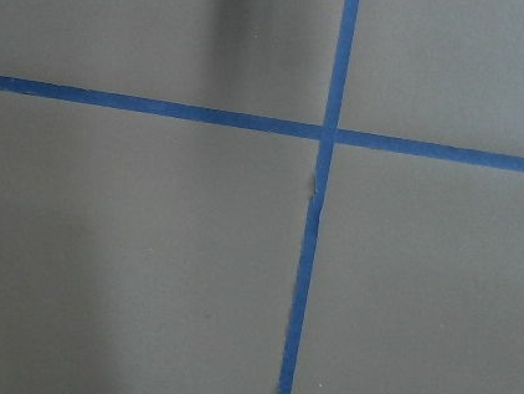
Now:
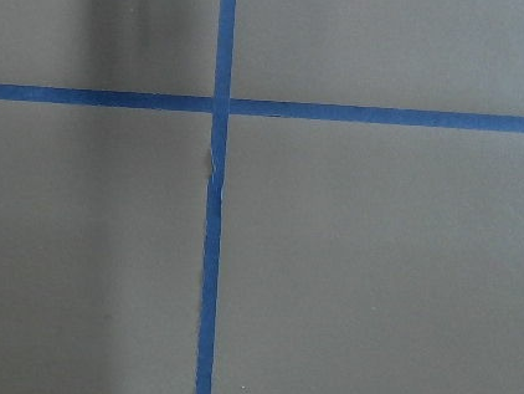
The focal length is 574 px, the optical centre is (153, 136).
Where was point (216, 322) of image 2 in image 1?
[303, 328]
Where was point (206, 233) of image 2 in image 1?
[302, 248]
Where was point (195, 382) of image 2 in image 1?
[279, 378]
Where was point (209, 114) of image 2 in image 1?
[316, 141]
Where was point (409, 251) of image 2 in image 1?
[479, 279]
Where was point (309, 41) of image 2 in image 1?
[415, 82]
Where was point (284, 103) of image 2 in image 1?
[386, 137]
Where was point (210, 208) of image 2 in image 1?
[308, 226]
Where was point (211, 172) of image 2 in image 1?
[313, 194]
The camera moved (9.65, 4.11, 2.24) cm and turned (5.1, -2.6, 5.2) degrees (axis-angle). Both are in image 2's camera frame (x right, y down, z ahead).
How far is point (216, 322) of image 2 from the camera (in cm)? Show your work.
Match in image 1: (303, 328)
Lens distortion: small
Without the rotation = (303, 328) rotated by (-5.1, 2.6, -5.2) degrees = (357, 373)
Parallax in x = 357 - 216 = 141 px
Pixels from centre = 357 - 153 = 204 px
Depth = (focal length * move right - pixels from centre * move ahead) / parallax = (574 * 9.65 - 204 * 2.24) / 141 = (5539.1 - 456.96) / 141 = 5082.14 / 141 = 36.0 cm
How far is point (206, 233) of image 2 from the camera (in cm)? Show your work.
Match in image 1: (302, 248)
Lens distortion: small
Without the rotation = (302, 248) rotated by (-5.1, 2.6, -5.2) degrees = (346, 288)
Parallax in x = 346 - 206 = 140 px
Pixels from centre = 346 - 153 = 193 px
Depth = (focal length * move right - pixels from centre * move ahead) / parallax = (574 * 9.65 - 193 * 2.24) / 140 = (5539.1 - 432.32) / 140 = 5106.78 / 140 = 36.5 cm
